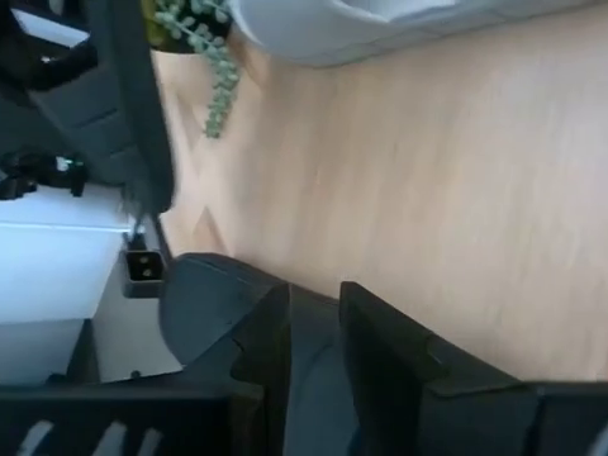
What is the distance between the camera and point column 507, row 350? Answer: About 13.9 cm from the camera.
What distance separates point column 167, row 88 from the camera? Answer: The depth is 50.8 cm.
If you stretched a string from point column 167, row 88 straight to point column 160, row 67, how long would it be? Answer: 5.0 cm or so.
Where along the depth axis is point column 191, row 41, counting from the camera? Answer: The camera is 35.7 cm from point column 191, row 41.
